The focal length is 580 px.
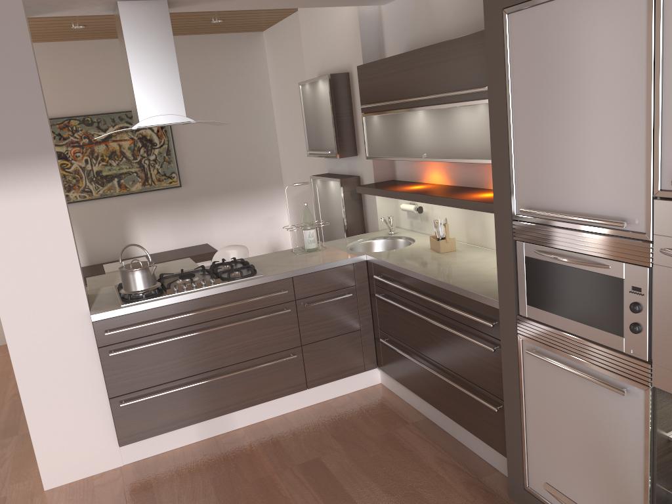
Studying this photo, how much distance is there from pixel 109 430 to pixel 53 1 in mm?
2208

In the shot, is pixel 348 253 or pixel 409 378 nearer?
pixel 409 378

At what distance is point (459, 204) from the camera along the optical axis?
3.04 m

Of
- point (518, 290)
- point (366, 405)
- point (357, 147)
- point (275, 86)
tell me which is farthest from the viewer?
point (275, 86)

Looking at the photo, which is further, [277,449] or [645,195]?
[277,449]

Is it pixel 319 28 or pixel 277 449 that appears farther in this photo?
pixel 319 28

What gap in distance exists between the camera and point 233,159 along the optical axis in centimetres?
617

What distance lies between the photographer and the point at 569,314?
6.77 ft

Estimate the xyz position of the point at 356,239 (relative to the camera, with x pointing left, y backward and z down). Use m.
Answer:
(-0.14, -4.06, -0.09)

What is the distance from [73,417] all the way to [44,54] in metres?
3.70

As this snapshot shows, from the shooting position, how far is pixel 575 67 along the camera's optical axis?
184cm

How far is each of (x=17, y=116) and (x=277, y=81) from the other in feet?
11.6

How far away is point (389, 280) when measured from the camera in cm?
336

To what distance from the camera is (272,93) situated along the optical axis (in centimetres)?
620

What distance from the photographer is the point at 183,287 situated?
3.20 metres

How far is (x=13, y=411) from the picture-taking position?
4084 millimetres

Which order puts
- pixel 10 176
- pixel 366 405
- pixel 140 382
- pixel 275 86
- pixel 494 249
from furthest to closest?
pixel 275 86, pixel 366 405, pixel 494 249, pixel 140 382, pixel 10 176

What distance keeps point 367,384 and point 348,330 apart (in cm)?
46

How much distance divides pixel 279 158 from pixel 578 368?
188 inches

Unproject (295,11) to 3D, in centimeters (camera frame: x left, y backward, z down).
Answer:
(36, -520, -215)

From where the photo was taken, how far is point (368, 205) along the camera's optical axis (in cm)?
433

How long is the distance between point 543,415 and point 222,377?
5.74 ft

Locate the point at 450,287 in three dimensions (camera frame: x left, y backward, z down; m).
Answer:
(-0.55, -2.79, 0.17)
